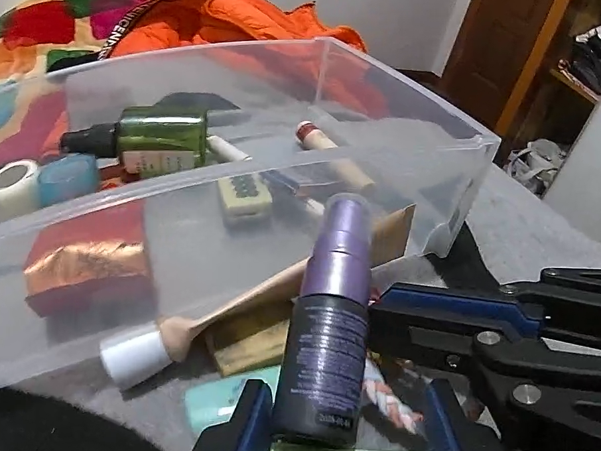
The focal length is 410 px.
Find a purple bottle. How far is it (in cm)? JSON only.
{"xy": [322, 375], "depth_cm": 11.3}
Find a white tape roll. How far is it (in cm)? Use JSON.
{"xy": [12, 189], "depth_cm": 16.2}
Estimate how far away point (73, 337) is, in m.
0.13
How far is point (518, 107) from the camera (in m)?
1.27
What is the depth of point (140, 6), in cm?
41.2
